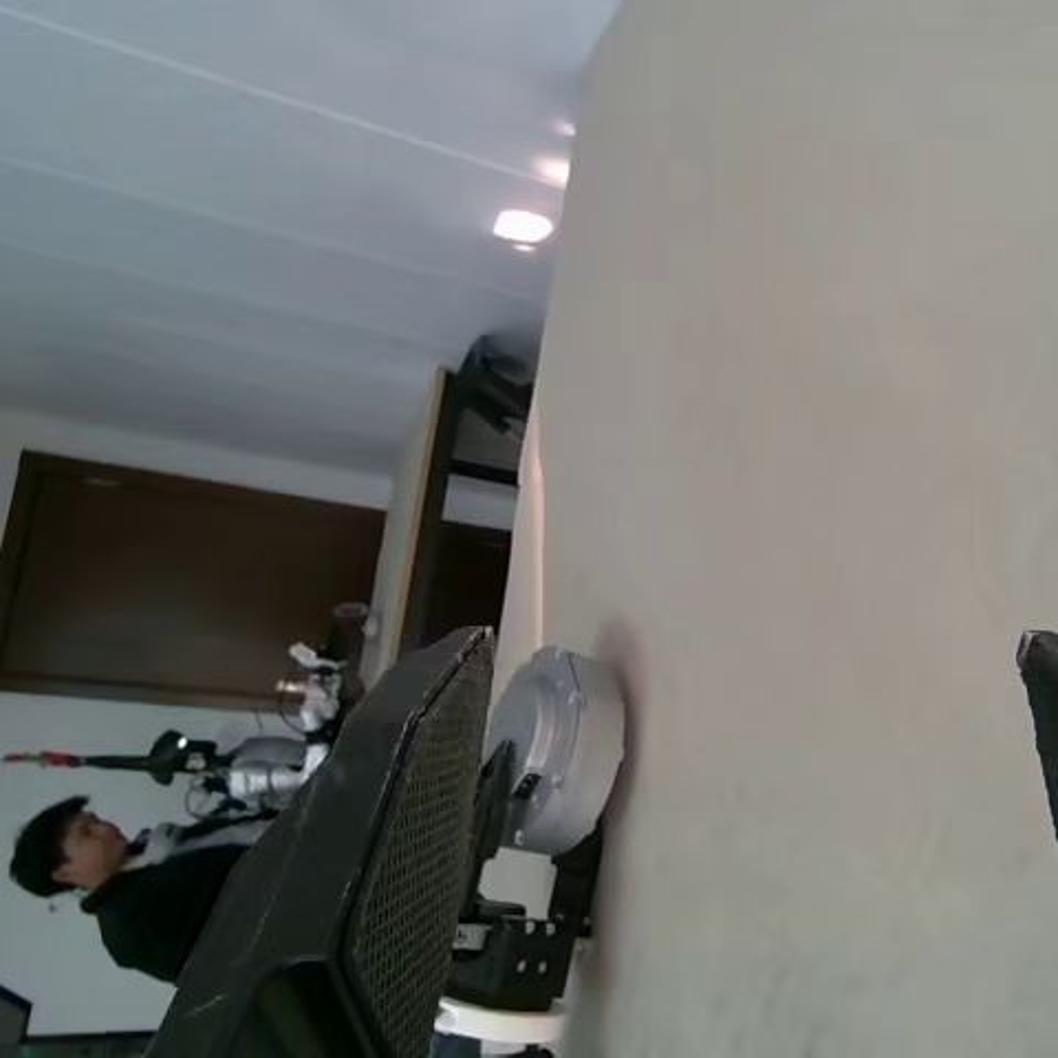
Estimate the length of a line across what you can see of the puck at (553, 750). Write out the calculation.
True size ≈ 9.8 cm
Edge pixels: (531, 851), (575, 653)
Apparent size = √((575 - 531)² + (851 - 653)²) = 203 px
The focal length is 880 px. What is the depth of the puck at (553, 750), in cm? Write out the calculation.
Distance = focal length × true size / apparent size = 880 × 9.8 / 203 = 42.5 cm
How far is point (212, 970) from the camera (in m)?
0.06
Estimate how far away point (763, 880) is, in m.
0.30
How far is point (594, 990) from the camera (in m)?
0.41
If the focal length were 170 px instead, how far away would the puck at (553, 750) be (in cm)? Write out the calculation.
Distance = focal length × true size / apparent size = 170 × 9.8 / 203 = 8.2 cm
